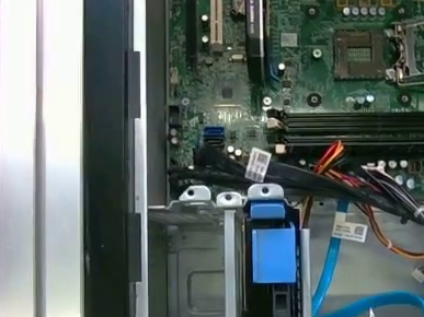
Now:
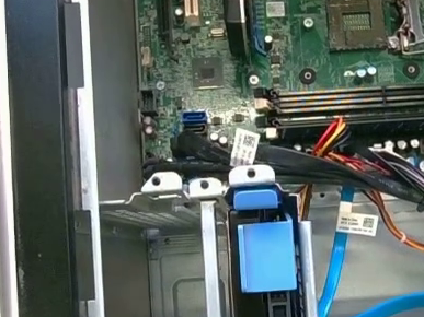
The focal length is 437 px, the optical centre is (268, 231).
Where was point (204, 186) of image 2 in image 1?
[228, 198]
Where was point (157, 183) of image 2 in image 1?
[191, 194]
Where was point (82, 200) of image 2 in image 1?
[135, 205]
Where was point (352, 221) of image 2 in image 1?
[345, 228]
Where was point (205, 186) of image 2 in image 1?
[228, 198]
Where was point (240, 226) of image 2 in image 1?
[254, 231]
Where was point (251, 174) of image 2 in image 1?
[265, 191]
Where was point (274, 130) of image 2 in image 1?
[283, 146]
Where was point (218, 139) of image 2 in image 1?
[234, 151]
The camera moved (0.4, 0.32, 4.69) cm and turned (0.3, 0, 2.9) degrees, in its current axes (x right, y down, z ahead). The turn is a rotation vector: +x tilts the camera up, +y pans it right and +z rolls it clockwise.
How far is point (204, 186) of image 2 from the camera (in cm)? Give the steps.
In image 1: (228, 198)
Lens distortion: small
Corrected for the turn = (228, 198) rotated by (-0.3, 0, -2.9) degrees = (226, 202)
Shift in x = 226 - 204 = 22 px
Pixels from centre = 226 - 268 = -42 px
Depth = (focal length · move right - pixels from centre · move ahead) / shift = (437 · 0.4 - (-42) · 4.69) / 22 = (174.8 - (-196.98)) / 22 = 371.78 / 22 = 16.9 cm
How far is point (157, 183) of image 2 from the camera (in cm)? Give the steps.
In image 1: (191, 194)
Lens distortion: small
Corrected for the turn = (191, 194) rotated by (-0.3, 0, -2.9) degrees = (189, 200)
Shift in x = 189 - 157 = 32 px
Pixels from centre = 189 - 268 = -79 px
Depth = (focal length · move right - pixels from centre · move ahead) / shift = (437 · 0.4 - (-79) · 4.69) / 32 = (174.8 - (-370.51)) / 32 = 545.31 / 32 = 17.0 cm
